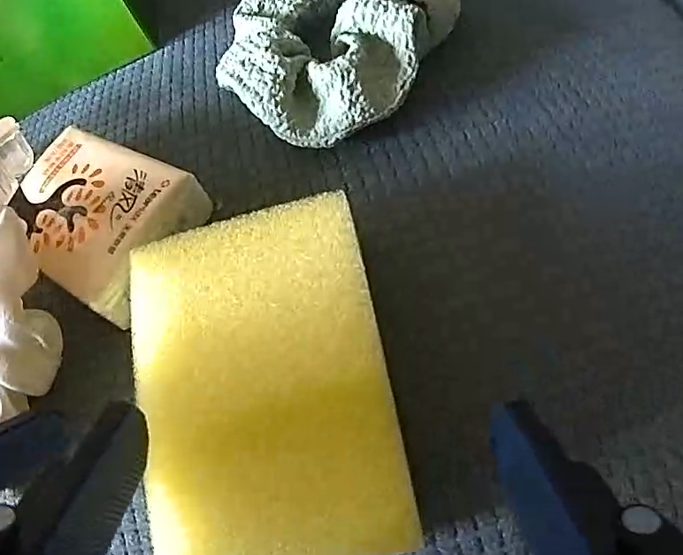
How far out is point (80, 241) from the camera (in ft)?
0.524

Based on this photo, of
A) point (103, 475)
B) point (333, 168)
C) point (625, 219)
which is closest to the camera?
point (103, 475)

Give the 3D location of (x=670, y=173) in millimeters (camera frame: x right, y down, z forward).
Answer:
(114, -35, 161)

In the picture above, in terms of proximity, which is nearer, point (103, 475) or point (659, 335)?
point (103, 475)

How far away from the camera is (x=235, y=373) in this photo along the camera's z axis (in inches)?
4.91

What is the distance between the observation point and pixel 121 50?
0.232m

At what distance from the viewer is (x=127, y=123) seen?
8.55 inches

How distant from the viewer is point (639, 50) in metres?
0.189

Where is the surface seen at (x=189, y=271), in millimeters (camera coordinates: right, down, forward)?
(-39, -2, 137)

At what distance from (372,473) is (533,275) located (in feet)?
0.258

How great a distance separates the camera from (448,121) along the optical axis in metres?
0.183

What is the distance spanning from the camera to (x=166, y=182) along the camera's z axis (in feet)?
0.531

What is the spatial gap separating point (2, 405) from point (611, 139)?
0.222 meters

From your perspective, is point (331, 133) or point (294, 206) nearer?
point (294, 206)

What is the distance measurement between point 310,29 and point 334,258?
0.389 feet

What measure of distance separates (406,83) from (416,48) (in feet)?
0.041

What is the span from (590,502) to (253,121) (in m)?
0.172

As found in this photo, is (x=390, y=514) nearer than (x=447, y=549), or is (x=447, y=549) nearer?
(x=390, y=514)

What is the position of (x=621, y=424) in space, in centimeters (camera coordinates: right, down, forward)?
(7.7, 4.1, 13.2)

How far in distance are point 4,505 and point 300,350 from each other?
7.3 cm

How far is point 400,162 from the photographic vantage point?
7.03 inches

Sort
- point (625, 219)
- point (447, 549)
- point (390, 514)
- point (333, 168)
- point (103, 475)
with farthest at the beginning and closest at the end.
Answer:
1. point (333, 168)
2. point (625, 219)
3. point (447, 549)
4. point (390, 514)
5. point (103, 475)

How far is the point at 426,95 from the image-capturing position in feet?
0.625
